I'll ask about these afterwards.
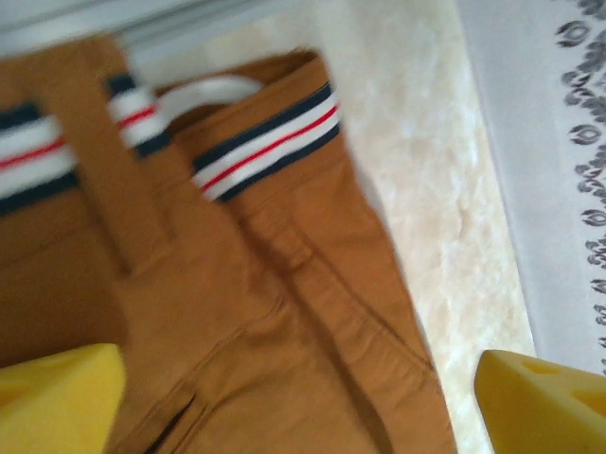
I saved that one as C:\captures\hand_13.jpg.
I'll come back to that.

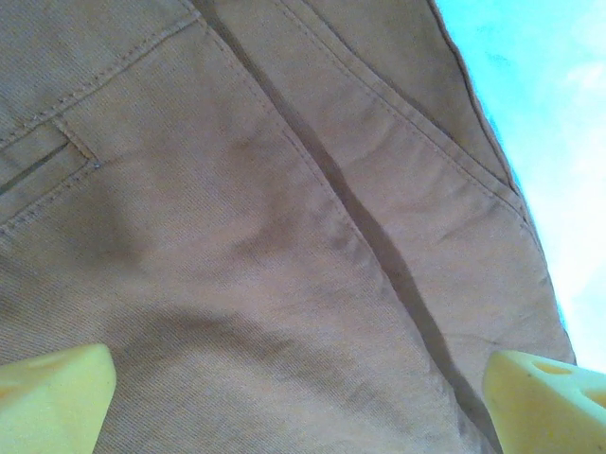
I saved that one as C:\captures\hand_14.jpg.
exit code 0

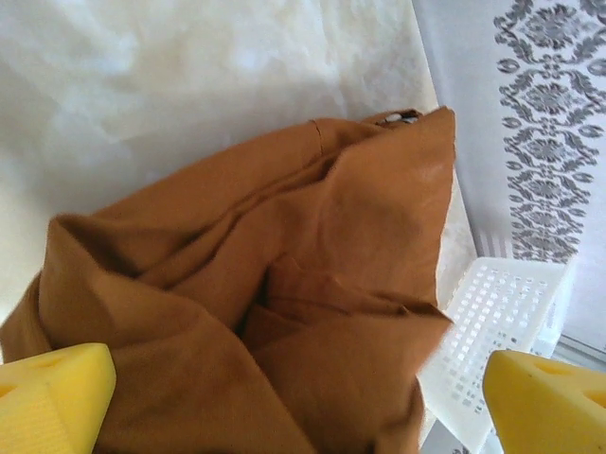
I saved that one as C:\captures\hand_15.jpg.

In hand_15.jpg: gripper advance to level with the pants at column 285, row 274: 2.5 inches
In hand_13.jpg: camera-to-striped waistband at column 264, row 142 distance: 5.2 inches
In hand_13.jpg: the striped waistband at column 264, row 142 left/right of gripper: Left
